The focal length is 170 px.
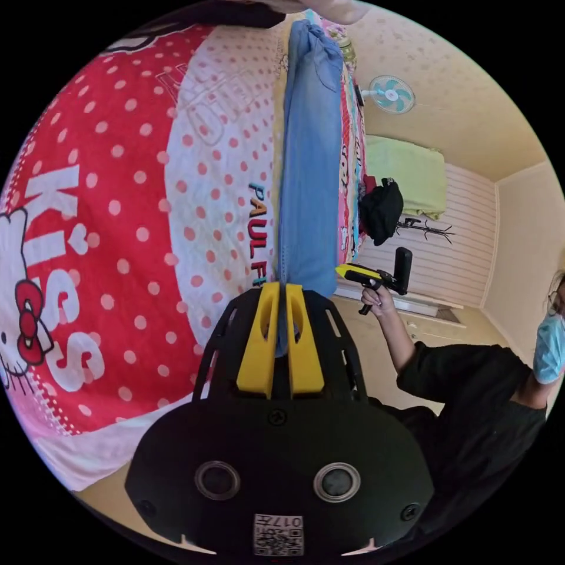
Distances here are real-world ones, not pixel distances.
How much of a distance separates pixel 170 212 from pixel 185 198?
0.043 feet

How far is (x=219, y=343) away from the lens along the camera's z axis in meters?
0.077

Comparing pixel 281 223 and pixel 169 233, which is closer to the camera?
pixel 169 233

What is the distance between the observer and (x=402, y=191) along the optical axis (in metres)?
1.521

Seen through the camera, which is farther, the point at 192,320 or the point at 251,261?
the point at 251,261

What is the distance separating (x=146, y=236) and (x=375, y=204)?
96.5cm

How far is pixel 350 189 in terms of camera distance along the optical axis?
22.62 inches

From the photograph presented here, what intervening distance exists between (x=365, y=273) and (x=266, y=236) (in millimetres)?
297

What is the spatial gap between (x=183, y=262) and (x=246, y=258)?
0.203 ft

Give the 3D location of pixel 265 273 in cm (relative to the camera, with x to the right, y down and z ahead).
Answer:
(-2.1, -1.6, 17.1)

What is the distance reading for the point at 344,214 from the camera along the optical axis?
500 millimetres

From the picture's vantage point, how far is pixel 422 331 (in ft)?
4.366

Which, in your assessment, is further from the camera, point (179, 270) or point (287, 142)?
point (287, 142)

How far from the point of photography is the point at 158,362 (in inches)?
2.85

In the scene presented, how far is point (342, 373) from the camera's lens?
0.065 meters

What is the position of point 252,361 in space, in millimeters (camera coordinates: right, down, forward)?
(-15, 33, 71)

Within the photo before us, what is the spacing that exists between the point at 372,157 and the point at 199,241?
2402mm

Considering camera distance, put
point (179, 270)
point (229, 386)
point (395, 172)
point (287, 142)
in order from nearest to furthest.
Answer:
1. point (229, 386)
2. point (179, 270)
3. point (287, 142)
4. point (395, 172)

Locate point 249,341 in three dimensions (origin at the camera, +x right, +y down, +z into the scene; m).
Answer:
(-0.018, 0.026, 0.079)

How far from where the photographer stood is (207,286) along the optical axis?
107 millimetres

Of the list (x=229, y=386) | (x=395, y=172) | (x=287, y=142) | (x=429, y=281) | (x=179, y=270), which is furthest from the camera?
(x=429, y=281)

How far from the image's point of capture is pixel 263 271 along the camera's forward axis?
16.8 cm

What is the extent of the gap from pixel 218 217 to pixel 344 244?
0.499m
